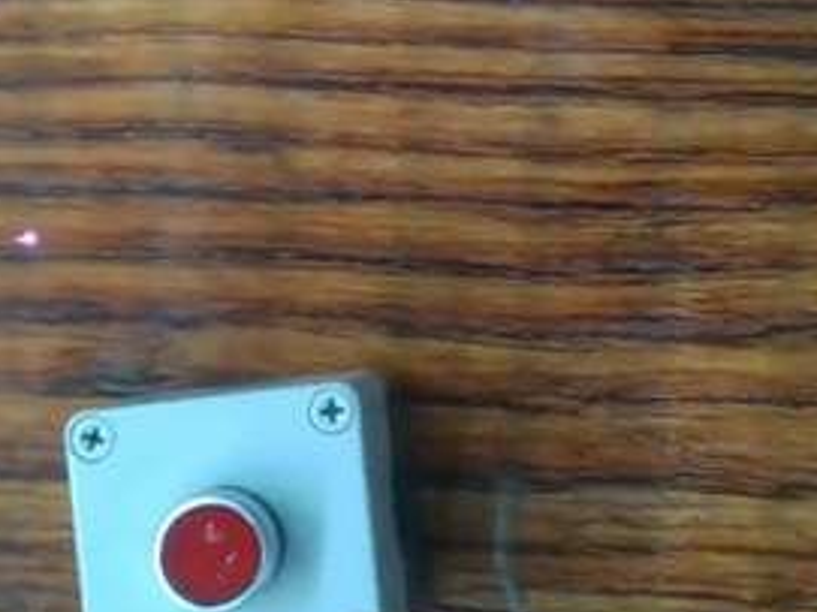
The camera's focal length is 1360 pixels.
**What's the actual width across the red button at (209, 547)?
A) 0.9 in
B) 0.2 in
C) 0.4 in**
A)

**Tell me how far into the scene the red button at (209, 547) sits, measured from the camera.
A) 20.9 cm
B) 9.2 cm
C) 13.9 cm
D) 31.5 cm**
D)

